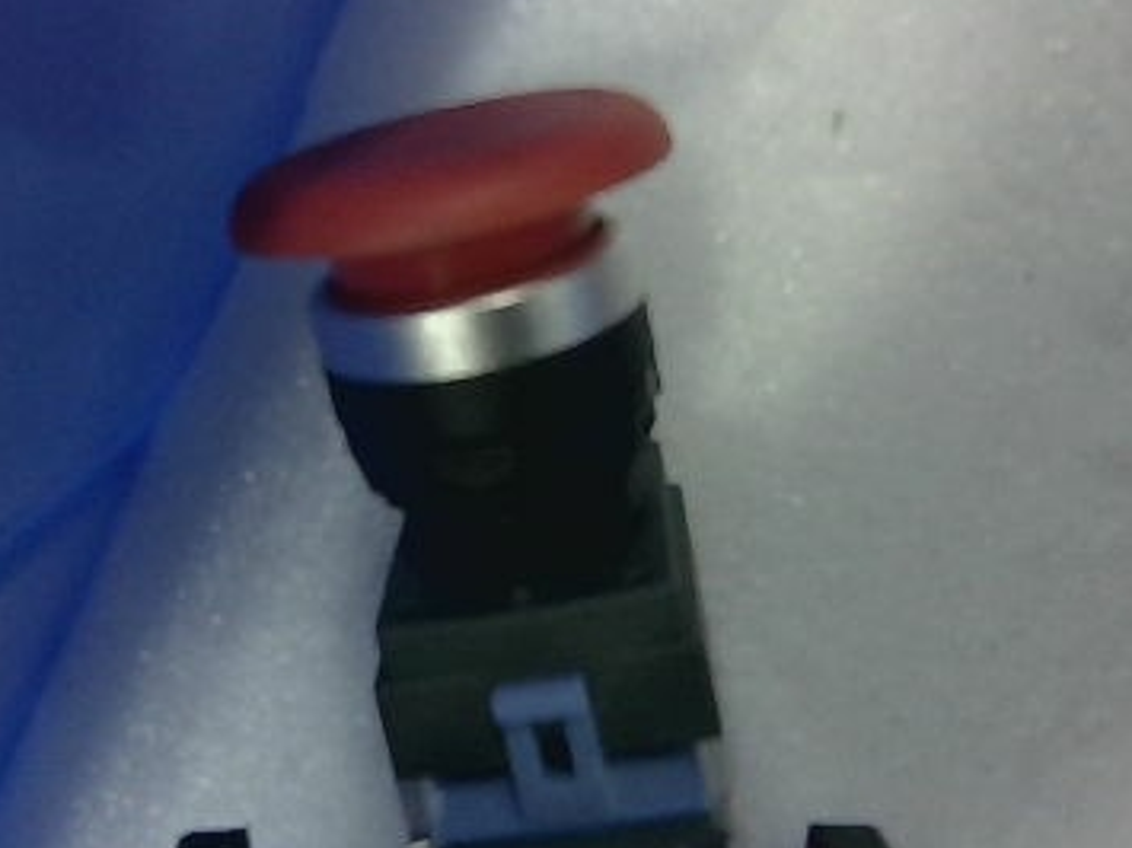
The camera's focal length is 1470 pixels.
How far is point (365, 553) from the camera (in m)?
0.165
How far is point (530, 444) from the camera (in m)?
0.123
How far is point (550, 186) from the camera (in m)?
0.118
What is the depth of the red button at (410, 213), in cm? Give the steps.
Physical size ≈ 3.6 cm
Endpoints: (251, 254), (669, 149)
Size in the image = √((669 − 251)² + (254 − 149)²) = 431 px
Distance from the camera = focal length × physical size ÷ size in the image = 1470 × 3.6 ÷ 431 = 12.3 cm
